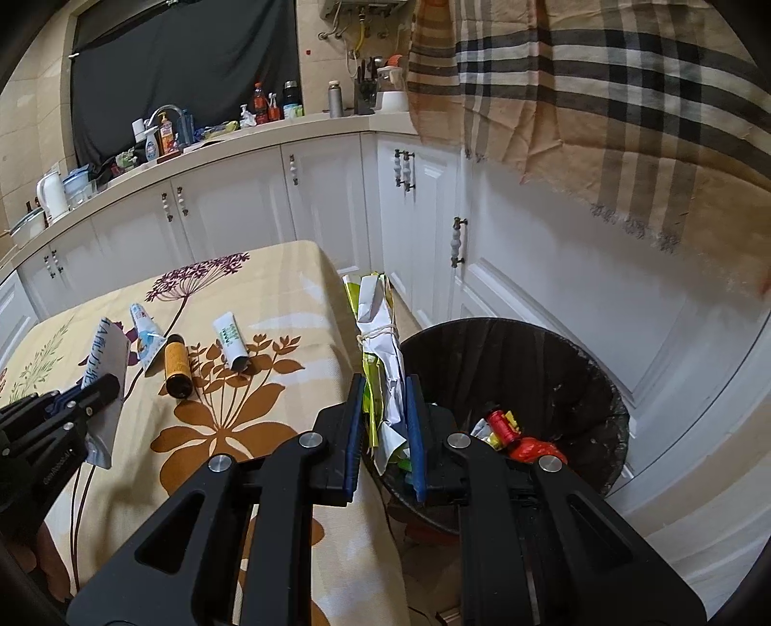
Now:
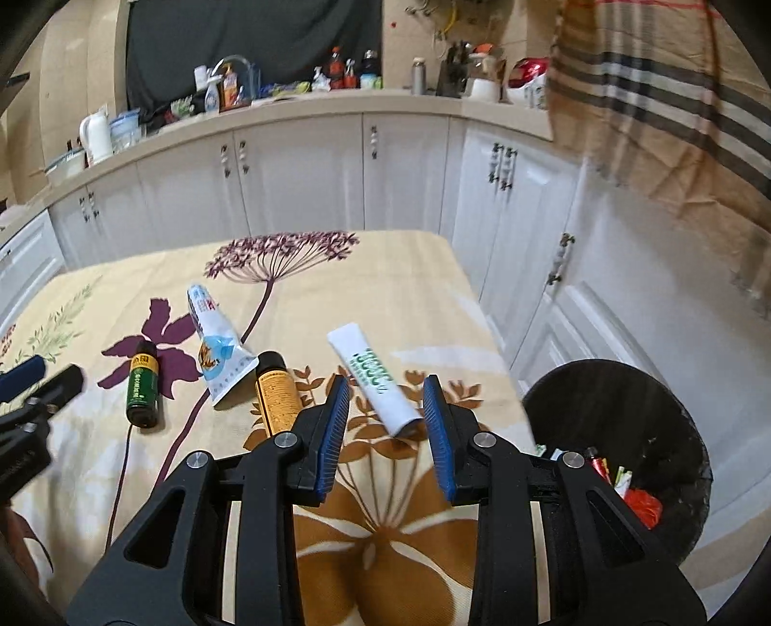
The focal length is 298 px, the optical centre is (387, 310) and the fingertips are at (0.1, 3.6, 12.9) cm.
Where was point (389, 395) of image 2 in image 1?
[233, 346]
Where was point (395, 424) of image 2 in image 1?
[231, 362]
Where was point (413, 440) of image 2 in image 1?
[248, 375]
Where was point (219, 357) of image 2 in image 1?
[146, 343]
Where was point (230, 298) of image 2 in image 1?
[160, 312]
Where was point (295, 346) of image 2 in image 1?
[193, 332]
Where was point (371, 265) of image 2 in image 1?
[253, 272]
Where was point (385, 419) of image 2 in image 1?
[229, 362]
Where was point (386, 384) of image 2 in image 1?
[233, 340]
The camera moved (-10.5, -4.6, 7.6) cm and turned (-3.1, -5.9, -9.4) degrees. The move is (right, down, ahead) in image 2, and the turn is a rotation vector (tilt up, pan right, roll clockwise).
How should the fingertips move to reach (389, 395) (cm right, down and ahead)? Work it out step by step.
In image 1: (233, 346)
Lens distortion: too large to triangulate
Estimated depth ≈ 15.2 cm
Right of the camera ≈ 0.1 cm
Down from the camera ≈ 4.5 cm
Offset = (right, down, depth) - fingertips = (0.1, 4.5, 15.2) - (0.1, 3.6, 12.9) = (0.0, 0.9, 2.3) cm
Between the fingers? no
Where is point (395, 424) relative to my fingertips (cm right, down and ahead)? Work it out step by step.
In image 1: (231, 362)
Lens distortion: too large to triangulate
Estimated depth ≈ 13.9 cm
Right of the camera ≈ 0.4 cm
Down from the camera ≈ 5.7 cm
Offset = (right, down, depth) - fingertips = (0.4, 5.7, 13.9) - (0.1, 3.6, 12.9) = (0.3, 2.1, 1.0) cm
Between the fingers? no
